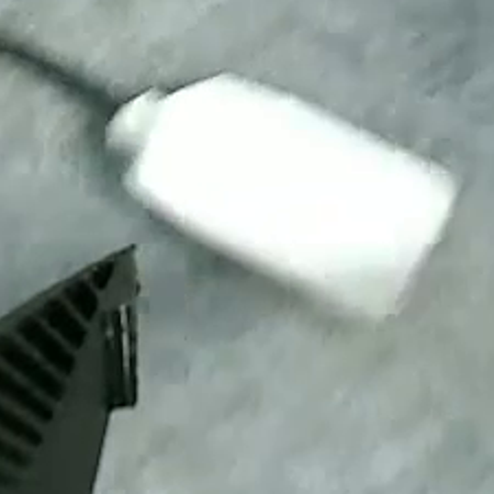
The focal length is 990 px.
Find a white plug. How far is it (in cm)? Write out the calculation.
Location: (284, 187)
Opposite edges: (126, 107), (424, 256)
Size in pixels = √((424 − 126)² + (256 − 107)²) = 333 px
Real size ≈ 6.0 cm
Depth = focal length × real size / size in pixels = 990 × 6.0 / 333 = 17.8 cm
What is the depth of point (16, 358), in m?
0.103
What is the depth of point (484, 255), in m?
0.178
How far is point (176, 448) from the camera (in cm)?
19.2
